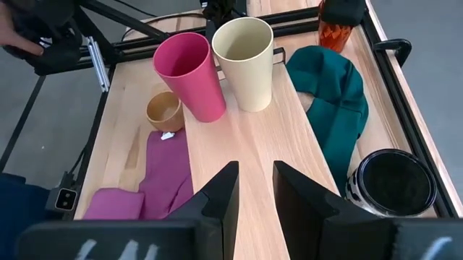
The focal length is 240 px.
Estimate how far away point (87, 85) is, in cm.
195.9
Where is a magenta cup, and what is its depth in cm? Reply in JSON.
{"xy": [182, 58], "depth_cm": 34.0}
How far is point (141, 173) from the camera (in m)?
0.54
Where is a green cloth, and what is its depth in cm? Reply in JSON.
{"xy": [323, 73], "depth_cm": 52.5}
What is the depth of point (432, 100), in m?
1.38
